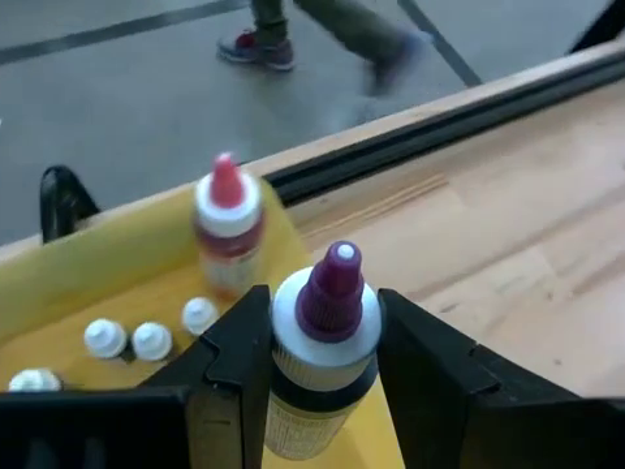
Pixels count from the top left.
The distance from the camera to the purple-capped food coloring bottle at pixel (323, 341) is 9.3 centimeters.
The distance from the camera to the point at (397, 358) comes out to 8.8 centimeters.
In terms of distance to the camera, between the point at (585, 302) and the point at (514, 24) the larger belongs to the point at (514, 24).
